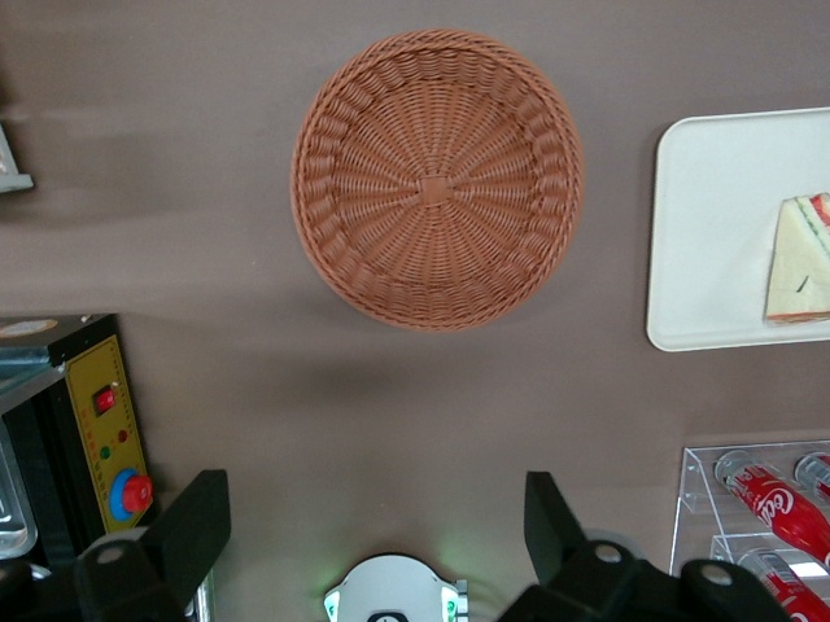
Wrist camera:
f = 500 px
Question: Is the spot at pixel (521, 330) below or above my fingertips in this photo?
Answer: Above.

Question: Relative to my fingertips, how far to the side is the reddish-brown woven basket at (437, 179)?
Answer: Right by 1.4 inches.

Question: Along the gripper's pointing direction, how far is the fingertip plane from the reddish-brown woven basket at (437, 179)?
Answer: Around 15.9 inches.

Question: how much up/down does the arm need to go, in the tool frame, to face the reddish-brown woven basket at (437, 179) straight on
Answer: Up by 5.4 inches.

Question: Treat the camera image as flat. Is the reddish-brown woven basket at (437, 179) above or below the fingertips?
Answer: Above.

